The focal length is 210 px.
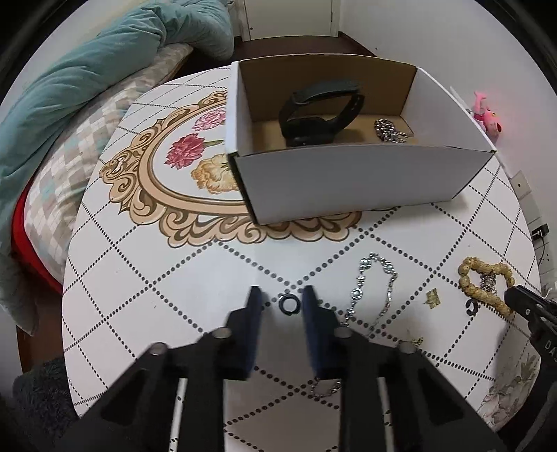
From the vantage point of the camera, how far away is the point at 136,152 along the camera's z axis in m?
0.197

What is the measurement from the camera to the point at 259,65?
0.135m

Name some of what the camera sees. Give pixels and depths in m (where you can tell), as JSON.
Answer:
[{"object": "silver chain", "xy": [390, 130]}, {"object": "silver link bracelet", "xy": [373, 289]}, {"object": "round table", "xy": [139, 278], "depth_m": 0.141}, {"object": "small black ring", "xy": [289, 303]}, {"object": "black watch band", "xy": [320, 115]}, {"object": "open white cardboard box", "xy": [348, 177], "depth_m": 0.110}]

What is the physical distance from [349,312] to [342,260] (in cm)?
3.5

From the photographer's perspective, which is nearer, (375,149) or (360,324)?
(375,149)

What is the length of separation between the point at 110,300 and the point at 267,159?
0.172 m

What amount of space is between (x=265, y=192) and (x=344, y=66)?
14.5 cm

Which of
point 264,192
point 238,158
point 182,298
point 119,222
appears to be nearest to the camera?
point 238,158

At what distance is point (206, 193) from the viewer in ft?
0.539

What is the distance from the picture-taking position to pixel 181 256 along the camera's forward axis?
146mm

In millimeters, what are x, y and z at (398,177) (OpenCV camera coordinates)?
(72, -36, 112)

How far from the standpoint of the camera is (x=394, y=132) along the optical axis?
176mm

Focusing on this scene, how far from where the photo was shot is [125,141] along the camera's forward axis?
211 mm

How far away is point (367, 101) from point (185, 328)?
260mm

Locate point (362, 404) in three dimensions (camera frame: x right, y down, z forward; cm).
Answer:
(2.4, 4.8, 4.4)

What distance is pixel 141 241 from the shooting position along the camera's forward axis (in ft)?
0.502

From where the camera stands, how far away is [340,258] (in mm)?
139

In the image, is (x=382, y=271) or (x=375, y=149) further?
(x=382, y=271)
